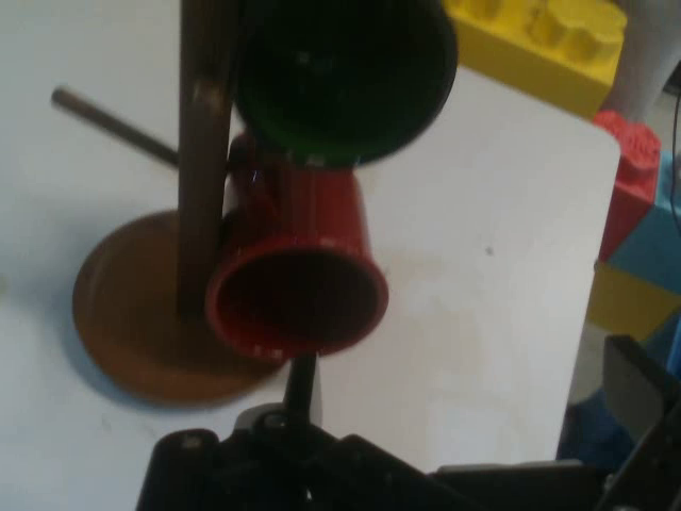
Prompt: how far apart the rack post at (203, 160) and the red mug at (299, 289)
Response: 5.5 in

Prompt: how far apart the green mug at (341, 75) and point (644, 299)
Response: 44.0 in

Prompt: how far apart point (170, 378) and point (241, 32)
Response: 8.6 in

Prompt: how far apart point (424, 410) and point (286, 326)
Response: 4.3 in

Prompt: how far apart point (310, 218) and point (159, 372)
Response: 5.5 in

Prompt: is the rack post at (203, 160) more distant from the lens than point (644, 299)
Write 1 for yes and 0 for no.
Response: 0

